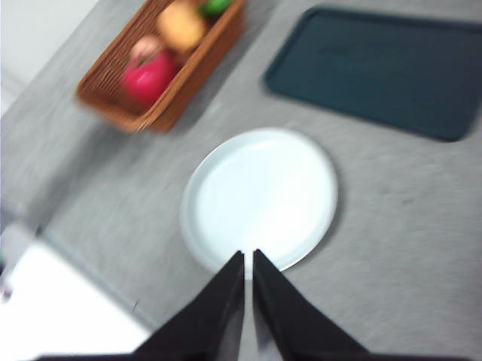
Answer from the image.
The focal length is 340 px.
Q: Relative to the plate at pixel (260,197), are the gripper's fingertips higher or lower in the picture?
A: Lower.
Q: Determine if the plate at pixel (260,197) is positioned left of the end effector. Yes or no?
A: No.
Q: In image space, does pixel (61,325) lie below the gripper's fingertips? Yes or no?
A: Yes.
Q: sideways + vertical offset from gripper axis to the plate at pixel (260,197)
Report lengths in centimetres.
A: Right 2 cm, down 10 cm.
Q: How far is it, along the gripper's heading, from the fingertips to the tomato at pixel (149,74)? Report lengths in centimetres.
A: 42 cm.
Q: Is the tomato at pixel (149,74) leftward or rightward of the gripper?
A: Left.
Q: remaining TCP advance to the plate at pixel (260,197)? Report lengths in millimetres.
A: 267 mm.
